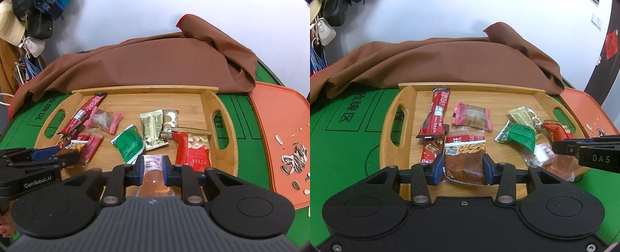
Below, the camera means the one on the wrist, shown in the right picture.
Measure the spot at (572, 128) to the white wall near (445, 17), straight line.
A: 460 mm
B: 774 mm
C: 1303 mm
D: 273 mm
B
depth from camera for the white wall near (445, 17)
A: 632 mm
B: 292 mm
C: 2947 mm
D: 1364 mm
A
How far into the scene is the spot at (366, 38), counting from the camera?
A: 616 mm
B: 186 mm
C: 278 mm
D: 414 mm
A
Find the distance between the spot at (505, 57) and the camera.
A: 2178 mm
B: 1240 mm
C: 706 mm
D: 402 mm
D
